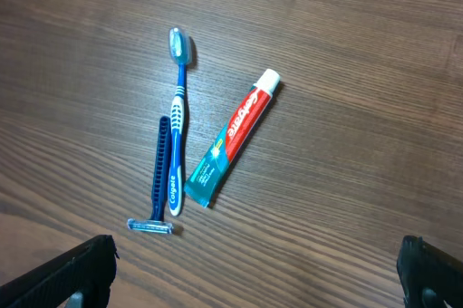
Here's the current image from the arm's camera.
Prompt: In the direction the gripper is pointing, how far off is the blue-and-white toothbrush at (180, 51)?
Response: 23.7 centimeters

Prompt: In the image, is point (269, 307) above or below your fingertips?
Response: below

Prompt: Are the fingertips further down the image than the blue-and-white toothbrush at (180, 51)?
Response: yes

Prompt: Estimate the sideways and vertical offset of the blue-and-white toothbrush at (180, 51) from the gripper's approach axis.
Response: left by 7.8 centimeters, up by 2.8 centimeters

